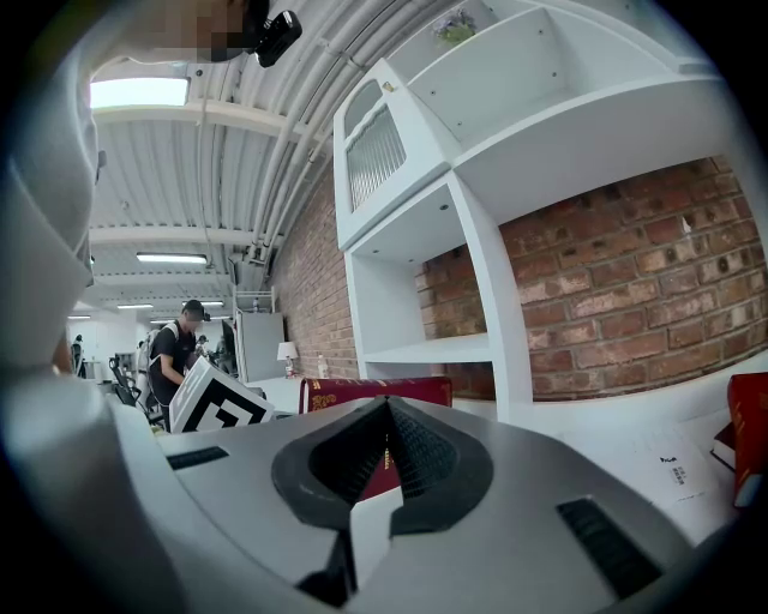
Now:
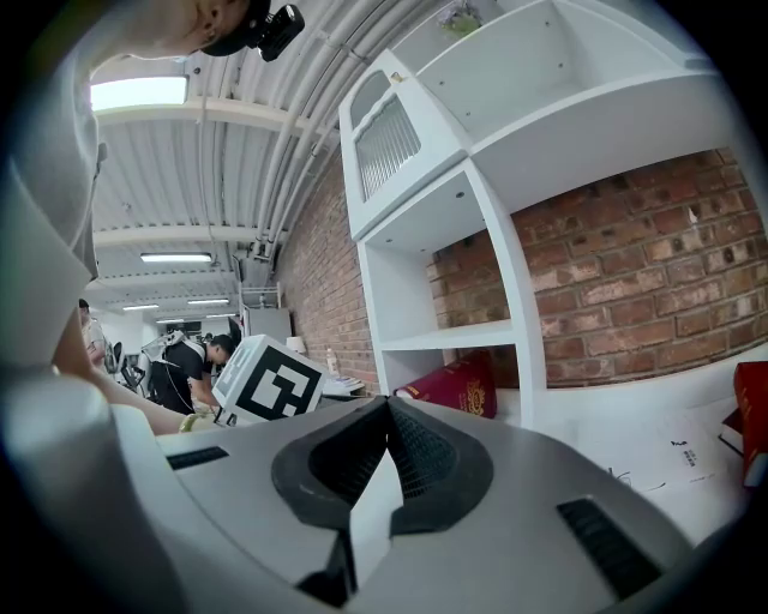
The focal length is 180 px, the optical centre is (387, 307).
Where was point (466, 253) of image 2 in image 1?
[455, 264]
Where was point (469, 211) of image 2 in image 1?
[453, 224]
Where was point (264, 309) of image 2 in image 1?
[258, 314]
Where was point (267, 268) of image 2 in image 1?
[262, 271]
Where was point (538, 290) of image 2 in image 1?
[525, 302]
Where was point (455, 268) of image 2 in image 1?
[444, 278]
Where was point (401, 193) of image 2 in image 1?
[385, 205]
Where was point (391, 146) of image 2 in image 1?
[379, 157]
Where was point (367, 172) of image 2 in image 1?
[356, 182]
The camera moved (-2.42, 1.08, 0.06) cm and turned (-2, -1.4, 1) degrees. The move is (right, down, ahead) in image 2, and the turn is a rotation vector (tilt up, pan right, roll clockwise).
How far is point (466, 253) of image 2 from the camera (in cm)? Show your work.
Same point in image 1: (455, 264)
Lens distortion: small
Corrected for the turn = (455, 264) rotated by (2, 1.4, -1) degrees = (460, 256)
Parallax in x = 460 − 466 = -6 px, too small to triangulate
Estimated depth ≈ 52.3 cm
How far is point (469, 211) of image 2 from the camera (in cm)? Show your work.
Same point in image 1: (453, 224)
Lens distortion: too large to triangulate
Estimated depth ≈ 32.0 cm
